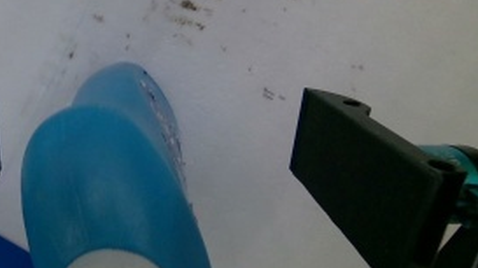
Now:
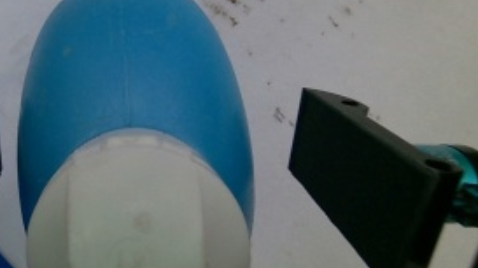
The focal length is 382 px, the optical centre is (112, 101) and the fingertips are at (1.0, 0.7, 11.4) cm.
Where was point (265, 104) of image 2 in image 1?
[252, 88]
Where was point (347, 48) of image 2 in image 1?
[312, 14]
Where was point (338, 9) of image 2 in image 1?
out of view
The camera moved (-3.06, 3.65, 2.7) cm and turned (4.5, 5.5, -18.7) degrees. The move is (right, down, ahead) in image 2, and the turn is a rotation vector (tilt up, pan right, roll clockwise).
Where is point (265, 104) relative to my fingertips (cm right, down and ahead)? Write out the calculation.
Match in image 1: (252, 88)
Lens distortion: small
Corrected for the turn = (252, 88) rotated by (-4.5, -5.5, 18.7) degrees = (205, 156)
Shift in x = 205 - 265 = -60 px
Pixels from centre = 205 - 112 = 93 px
Depth = (focal length * move right - pixels from centre * move ahead) / shift = (382 * (-3.06) - 93 * 2.7) / (-60) = (-1168.92 - 251.1) / (-60) = -1420.02 / (-60) = 23.7 cm
Right of the camera = (x - centre x) * depth / focal length = (265 - 112) * 23.7 / 382 = 9.5 cm
Down from the camera = (y - centre y) * depth / focal length = (104 - 101) * 23.7 / 382 = 0.2 cm
Offset = (right, down, depth) - fingertips = (9.5, 0.2, 23.7) - (1.0, 0.7, 11.4) = (8.5, -0.5, 12.3) cm
Between the fingers? no
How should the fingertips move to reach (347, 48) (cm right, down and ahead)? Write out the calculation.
Match in image 1: (312, 14)
Lens distortion: small
Corrected for the turn = (312, 14) rotated by (-4.5, -5.5, 18.7) degrees = (278, 107)
Shift in x = 278 - 347 = -69 px
Pixels from centre = 278 - 112 = 166 px
Depth = (focal length * move right - pixels from centre * move ahead) / shift = (382 * (-3.06) - 166 * 2.7) / (-69) = (-1168.92 - 448.2) / (-69) = -1617.12 / (-69) = 23.4 cm
Right of the camera = (x - centre x) * depth / focal length = (347 - 112) * 23.4 / 382 = 14.4 cm
Down from the camera = (y - centre y) * depth / focal length = (48 - 101) * 23.4 / 382 = -3.2 cm
Offset = (right, down, depth) - fingertips = (14.4, -3.2, 23.4) - (1.0, 0.7, 11.4) = (13.4, -3.9, 12.0) cm
Between the fingers? no
